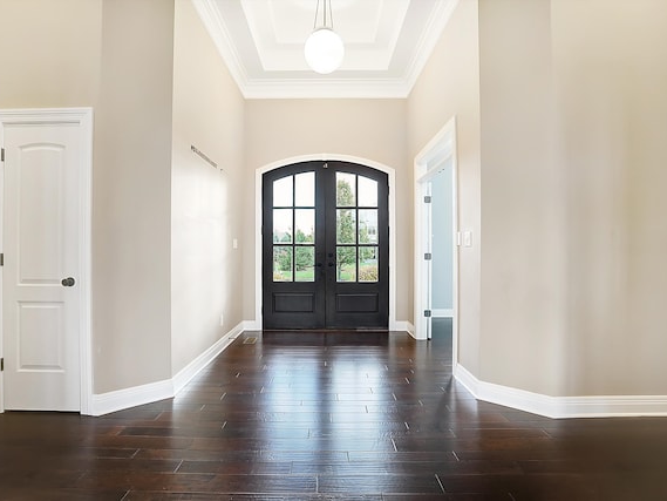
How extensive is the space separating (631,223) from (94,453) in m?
3.73

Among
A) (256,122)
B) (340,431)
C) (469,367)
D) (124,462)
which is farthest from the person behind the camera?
(256,122)

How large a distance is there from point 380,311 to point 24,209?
435 cm

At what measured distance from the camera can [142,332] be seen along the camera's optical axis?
9.73 feet

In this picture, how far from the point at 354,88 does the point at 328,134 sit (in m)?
0.73

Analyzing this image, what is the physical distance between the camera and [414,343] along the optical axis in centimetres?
501

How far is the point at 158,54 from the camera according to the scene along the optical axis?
301 centimetres

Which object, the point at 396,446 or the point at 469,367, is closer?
the point at 396,446

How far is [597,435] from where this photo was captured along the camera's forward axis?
2540 millimetres

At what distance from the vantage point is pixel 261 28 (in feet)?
15.2

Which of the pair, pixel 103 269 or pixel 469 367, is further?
pixel 469 367

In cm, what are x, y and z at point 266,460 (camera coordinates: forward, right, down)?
(219, -37, 115)

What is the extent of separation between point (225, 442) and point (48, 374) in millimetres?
1475

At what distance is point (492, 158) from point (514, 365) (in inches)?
61.4

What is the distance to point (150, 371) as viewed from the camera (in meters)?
3.00

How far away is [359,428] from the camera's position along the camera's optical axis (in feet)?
8.50

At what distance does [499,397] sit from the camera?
119 inches

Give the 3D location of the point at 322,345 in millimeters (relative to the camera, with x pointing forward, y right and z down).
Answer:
(4862, -132, 1151)

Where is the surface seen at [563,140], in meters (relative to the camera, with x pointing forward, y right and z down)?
(2.84, 1.60, -0.77)

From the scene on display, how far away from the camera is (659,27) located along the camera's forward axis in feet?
9.44

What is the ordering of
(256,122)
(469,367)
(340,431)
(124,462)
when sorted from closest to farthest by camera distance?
(124,462) < (340,431) < (469,367) < (256,122)

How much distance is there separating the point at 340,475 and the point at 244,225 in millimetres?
4166

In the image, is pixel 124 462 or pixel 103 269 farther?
pixel 103 269
